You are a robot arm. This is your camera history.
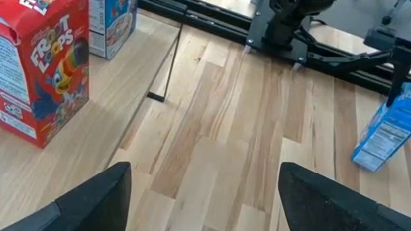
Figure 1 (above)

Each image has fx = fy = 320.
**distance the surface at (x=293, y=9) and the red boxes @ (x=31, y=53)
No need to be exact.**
Approximately 50 centimeters.

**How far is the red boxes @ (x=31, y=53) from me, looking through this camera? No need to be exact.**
Roughly 20 centimeters from the viewpoint.

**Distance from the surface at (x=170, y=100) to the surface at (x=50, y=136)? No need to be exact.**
It comes to 28 centimeters.

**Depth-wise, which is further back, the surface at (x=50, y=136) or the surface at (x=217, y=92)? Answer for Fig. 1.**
My answer is the surface at (x=217, y=92).

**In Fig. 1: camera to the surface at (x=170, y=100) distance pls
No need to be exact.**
It's roughly 54 centimeters from the lens.

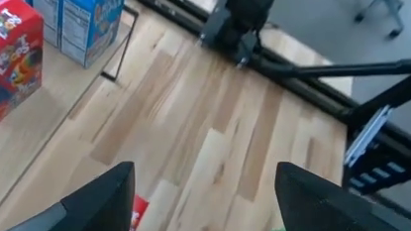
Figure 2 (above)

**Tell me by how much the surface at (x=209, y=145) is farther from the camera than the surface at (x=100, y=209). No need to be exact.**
Depth difference is 55 centimeters.

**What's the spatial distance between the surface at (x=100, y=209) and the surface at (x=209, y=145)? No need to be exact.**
Somewhere around 56 centimeters.

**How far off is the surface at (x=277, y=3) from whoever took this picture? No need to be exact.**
245 centimeters or so.

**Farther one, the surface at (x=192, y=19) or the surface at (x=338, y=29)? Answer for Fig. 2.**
The surface at (x=338, y=29), I'd say.

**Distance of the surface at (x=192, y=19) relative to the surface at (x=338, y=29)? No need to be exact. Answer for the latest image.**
Just about 220 centimeters.

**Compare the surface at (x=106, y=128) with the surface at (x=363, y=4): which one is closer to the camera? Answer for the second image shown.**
The surface at (x=106, y=128) is in front.

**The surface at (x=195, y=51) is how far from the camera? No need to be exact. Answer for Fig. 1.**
I'd estimate 63 centimeters.

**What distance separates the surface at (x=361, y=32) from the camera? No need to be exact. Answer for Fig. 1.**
Around 252 centimeters.

